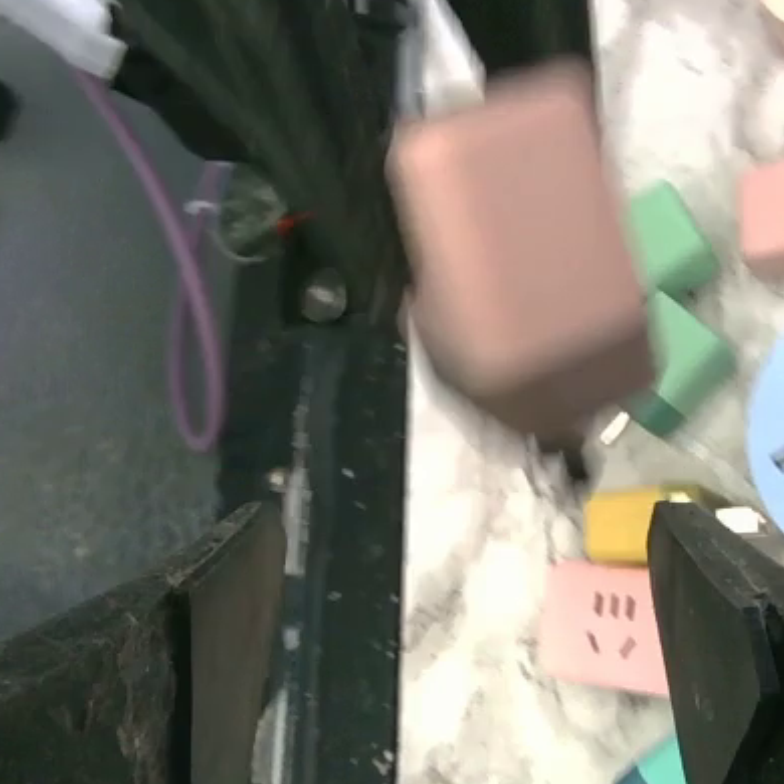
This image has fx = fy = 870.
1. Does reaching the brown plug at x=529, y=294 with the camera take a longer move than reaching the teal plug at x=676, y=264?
no
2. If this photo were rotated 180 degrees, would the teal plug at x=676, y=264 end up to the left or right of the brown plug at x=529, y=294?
left
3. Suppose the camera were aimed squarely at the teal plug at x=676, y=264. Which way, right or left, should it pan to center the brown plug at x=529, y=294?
left
